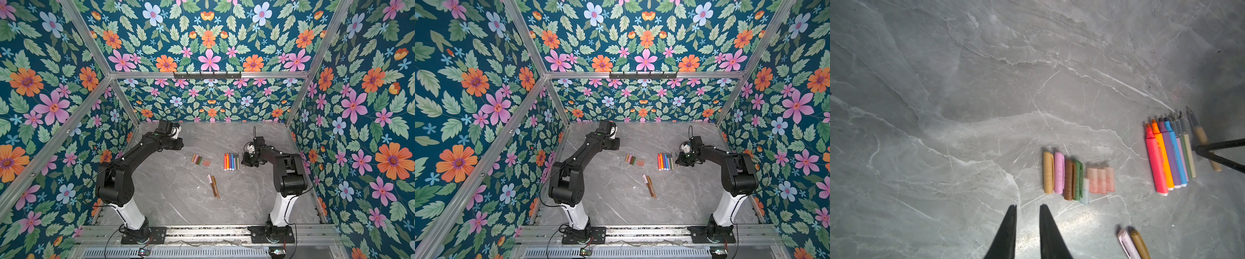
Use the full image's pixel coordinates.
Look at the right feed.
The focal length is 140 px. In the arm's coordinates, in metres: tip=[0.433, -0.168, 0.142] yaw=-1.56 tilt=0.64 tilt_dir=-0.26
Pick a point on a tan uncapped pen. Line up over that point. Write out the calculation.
Tan uncapped pen: at (1200, 134)
Where the gripper would land: (1010, 180)
Error right in the image ≈ 0.388 m
Error up in the image ≈ 0.074 m
Image right, in the arm's axes = (cos(yaw), sin(yaw)) = (cos(-1.56), sin(-1.56)) = (0.011, -1.000)
Image up, in the arm's axes = (-sin(yaw), cos(yaw)) = (1.000, 0.011)
Move = error right * image right + error up * image up = 0.388 * (0.011, -1.000) + 0.074 * (1.000, 0.011) = (0.078, -0.387) m
Goal = tip + move = (0.433, -0.168) + (0.078, -0.387) = (0.511, -0.555) m
Distance to move = sqrt(0.078^2 + (-0.387)^2) = 0.395 m
Lined up already (within 0.02 m)? 0.395 >= 0.02, so no
